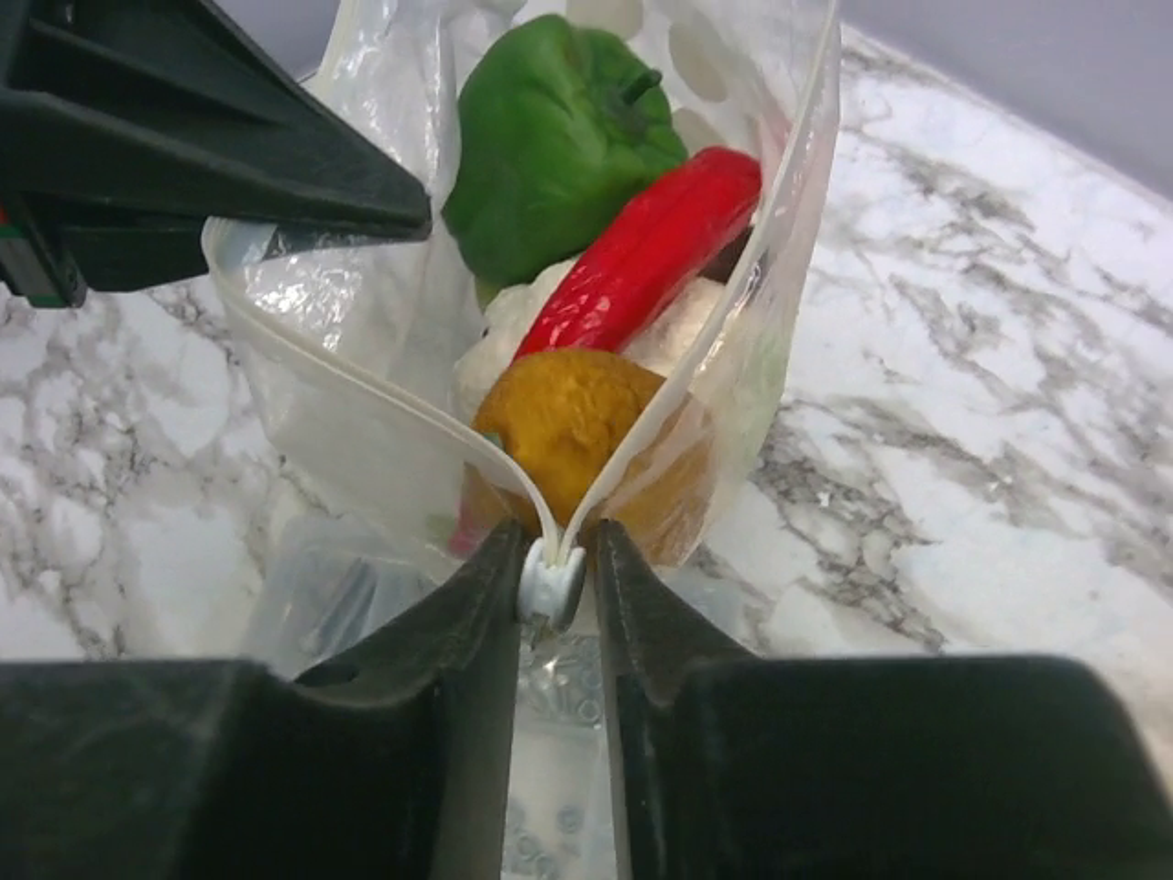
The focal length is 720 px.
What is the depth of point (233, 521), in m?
0.362
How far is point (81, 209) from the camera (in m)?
0.153
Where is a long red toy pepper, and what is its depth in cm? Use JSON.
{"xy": [679, 224], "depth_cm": 19.8}
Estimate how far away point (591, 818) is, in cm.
29.5
